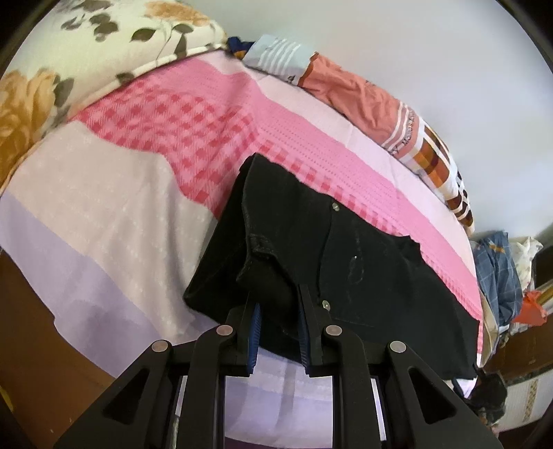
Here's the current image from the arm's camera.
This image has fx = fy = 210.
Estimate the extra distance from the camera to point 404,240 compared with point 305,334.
22.6 centimetres
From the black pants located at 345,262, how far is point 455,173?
68.9 centimetres
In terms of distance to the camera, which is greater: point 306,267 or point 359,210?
point 359,210
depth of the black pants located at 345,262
21.6 centimetres
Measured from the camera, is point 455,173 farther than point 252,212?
yes
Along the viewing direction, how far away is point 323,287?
19.5 centimetres
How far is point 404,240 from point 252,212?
27.0 centimetres
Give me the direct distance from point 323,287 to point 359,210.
17.2 centimetres
